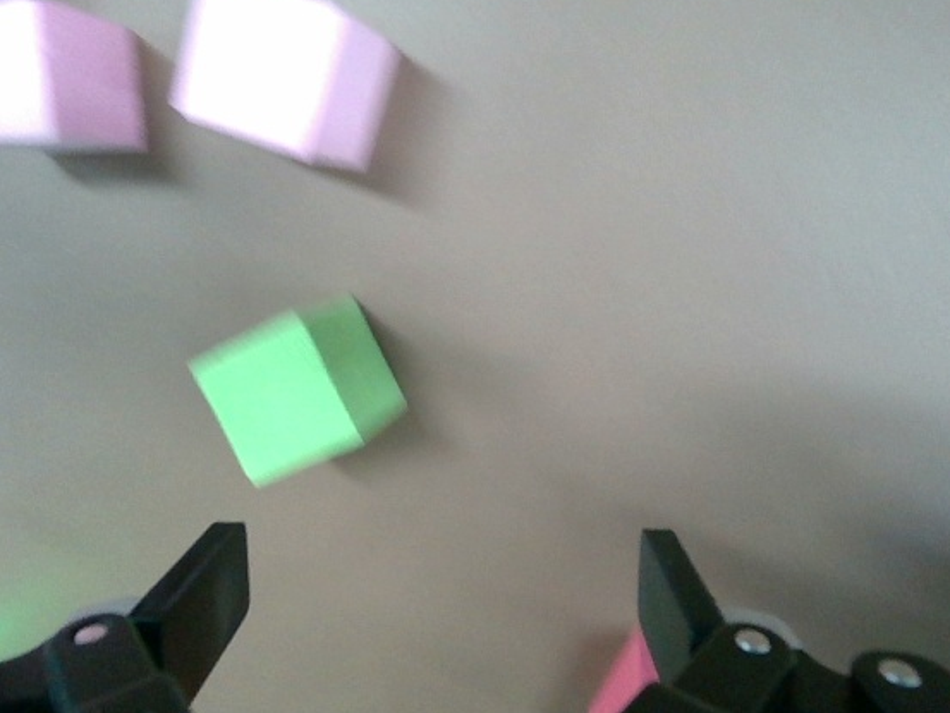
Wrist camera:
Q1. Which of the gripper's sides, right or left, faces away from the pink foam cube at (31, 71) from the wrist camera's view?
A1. right

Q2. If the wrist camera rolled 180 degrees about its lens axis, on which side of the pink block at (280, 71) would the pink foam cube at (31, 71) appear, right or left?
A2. right

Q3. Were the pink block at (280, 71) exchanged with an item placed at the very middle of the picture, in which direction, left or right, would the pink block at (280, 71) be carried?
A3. right

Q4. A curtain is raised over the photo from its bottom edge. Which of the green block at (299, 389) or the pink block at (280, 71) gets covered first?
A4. the green block

